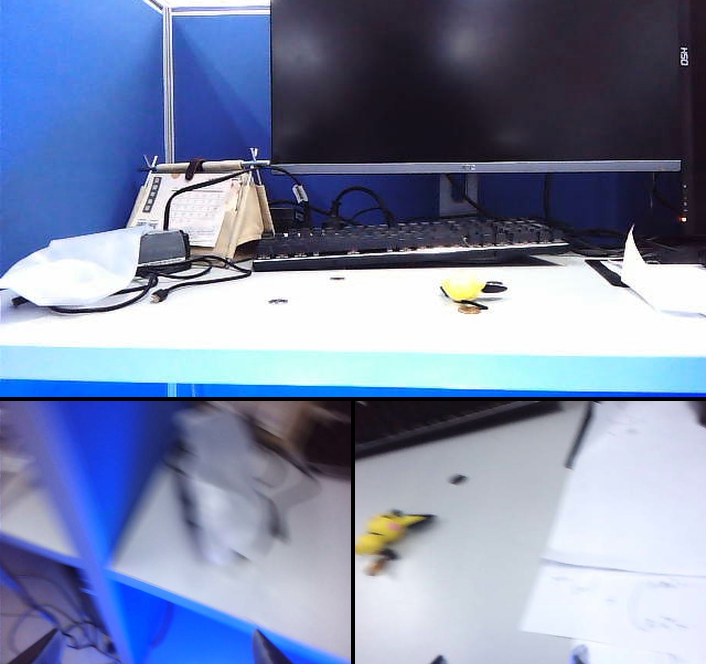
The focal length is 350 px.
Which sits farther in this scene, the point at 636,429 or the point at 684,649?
the point at 636,429

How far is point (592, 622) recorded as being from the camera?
0.248m

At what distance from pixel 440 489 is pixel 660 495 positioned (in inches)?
9.49

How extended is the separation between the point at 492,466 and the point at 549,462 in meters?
0.071

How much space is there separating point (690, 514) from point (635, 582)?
0.292 feet

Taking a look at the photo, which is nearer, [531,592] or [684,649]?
[684,649]

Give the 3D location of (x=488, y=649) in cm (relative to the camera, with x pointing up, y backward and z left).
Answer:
(-8.2, -24.9, 2.9)

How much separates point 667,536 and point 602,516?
0.197 ft

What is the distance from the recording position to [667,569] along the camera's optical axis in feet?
0.878

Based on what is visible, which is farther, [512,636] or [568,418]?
[568,418]

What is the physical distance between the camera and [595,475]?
36.9 centimetres

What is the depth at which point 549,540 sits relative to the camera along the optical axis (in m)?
0.313

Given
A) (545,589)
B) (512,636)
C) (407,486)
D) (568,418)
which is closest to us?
(512,636)

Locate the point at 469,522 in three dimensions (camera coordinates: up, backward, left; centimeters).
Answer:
(1.1, -35.4, 6.1)

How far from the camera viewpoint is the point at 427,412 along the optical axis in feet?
1.582

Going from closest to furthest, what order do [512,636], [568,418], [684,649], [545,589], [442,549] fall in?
[684,649]
[512,636]
[545,589]
[442,549]
[568,418]

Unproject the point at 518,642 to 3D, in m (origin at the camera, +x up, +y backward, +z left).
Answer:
(-0.077, -0.249, 0.009)

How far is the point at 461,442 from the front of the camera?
0.482 m

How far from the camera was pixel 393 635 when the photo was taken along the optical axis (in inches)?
10.78

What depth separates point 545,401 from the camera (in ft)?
1.534

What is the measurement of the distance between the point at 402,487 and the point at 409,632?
0.210m

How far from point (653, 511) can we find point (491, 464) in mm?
204

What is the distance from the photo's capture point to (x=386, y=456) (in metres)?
0.492
